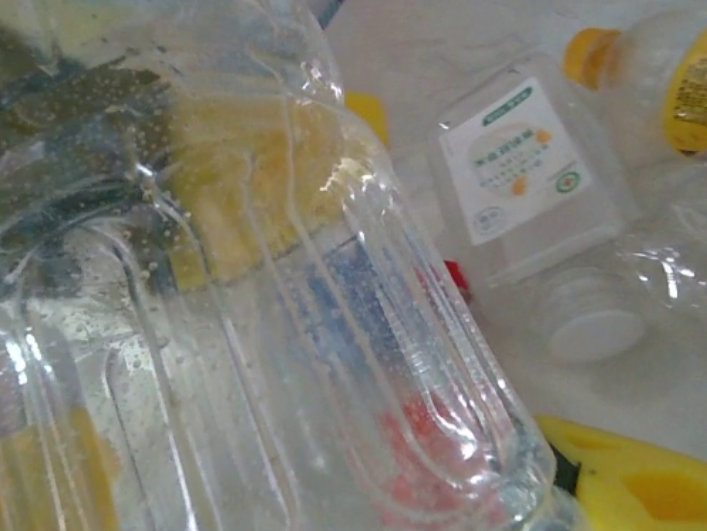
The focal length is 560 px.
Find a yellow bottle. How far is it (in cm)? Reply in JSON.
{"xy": [679, 79], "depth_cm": 22.9}
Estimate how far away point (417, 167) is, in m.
0.410
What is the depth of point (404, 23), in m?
0.535
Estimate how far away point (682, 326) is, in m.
0.233
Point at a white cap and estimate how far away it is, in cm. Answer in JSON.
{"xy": [593, 321], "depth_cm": 21.9}
